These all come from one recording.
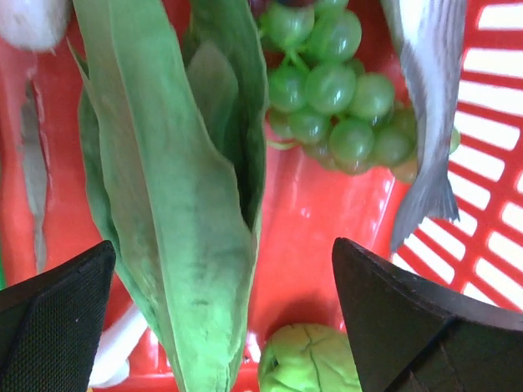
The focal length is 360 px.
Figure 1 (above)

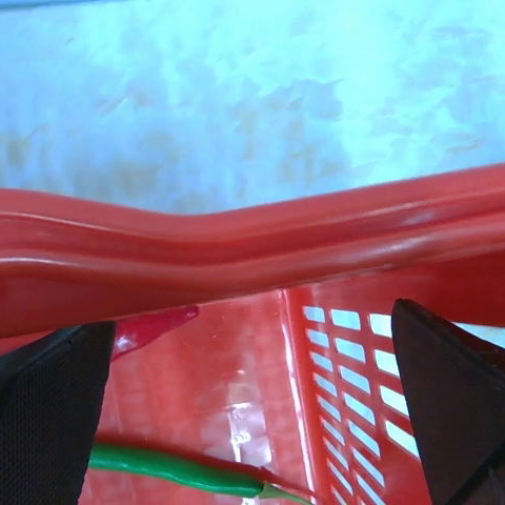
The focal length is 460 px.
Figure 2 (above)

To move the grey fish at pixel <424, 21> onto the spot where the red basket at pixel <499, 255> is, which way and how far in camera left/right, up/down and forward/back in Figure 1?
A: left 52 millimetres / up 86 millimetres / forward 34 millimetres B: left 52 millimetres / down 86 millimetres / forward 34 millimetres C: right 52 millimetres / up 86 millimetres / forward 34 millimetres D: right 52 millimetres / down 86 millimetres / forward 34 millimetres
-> D
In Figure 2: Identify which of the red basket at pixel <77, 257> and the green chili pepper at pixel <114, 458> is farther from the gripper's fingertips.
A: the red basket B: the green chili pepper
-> B
